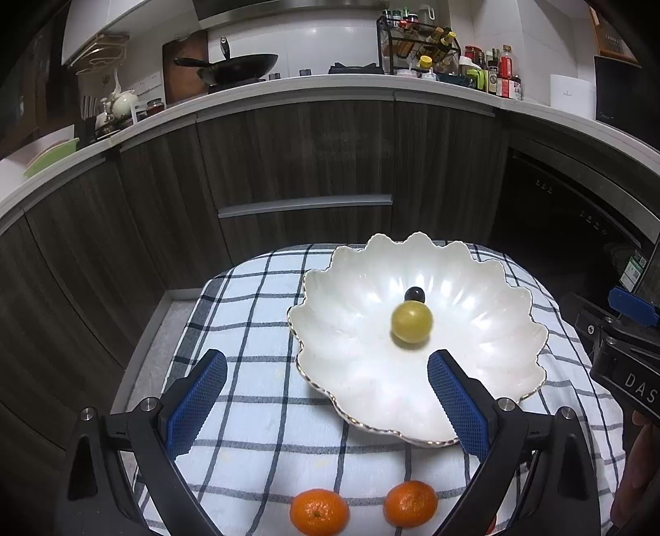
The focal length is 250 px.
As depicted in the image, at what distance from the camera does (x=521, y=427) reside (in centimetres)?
5.0

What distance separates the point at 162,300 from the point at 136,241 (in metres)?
0.31

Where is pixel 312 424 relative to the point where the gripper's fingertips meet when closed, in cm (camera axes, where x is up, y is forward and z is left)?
(-10.6, 9.1, 1.3)

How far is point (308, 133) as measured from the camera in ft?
2.12

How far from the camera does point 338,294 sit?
0.32 metres

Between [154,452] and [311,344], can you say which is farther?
[311,344]

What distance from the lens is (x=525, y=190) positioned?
56.2 centimetres

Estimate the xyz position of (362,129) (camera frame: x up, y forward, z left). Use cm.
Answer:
(43.9, 63.8, -10.4)

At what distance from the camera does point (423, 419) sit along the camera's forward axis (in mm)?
205

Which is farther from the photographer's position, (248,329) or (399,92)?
(399,92)

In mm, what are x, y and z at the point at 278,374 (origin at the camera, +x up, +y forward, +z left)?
(-104, 266, 54)

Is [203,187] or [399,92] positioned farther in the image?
[203,187]

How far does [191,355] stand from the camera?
28.1cm

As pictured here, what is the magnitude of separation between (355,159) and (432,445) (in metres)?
0.74

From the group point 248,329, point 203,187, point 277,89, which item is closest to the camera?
point 248,329

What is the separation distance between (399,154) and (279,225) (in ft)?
1.50

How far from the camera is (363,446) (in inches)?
7.89

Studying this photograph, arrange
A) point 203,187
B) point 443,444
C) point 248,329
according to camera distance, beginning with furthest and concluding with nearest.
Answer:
point 203,187
point 248,329
point 443,444

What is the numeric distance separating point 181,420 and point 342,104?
0.76 metres

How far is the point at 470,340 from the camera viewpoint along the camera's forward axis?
10.77 inches

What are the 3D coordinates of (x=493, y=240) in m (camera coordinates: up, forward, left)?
(0.151, 0.794, -0.627)

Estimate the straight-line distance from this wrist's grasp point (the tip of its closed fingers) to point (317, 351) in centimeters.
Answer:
12.6

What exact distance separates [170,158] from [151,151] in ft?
0.28

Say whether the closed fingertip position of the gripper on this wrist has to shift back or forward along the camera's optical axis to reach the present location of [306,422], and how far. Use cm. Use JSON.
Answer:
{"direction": "forward", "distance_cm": 9.2}

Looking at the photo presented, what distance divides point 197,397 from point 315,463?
0.568 ft

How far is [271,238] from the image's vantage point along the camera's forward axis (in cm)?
86.6

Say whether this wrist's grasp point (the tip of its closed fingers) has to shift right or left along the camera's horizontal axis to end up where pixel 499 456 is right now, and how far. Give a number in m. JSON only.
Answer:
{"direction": "right", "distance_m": 0.046}
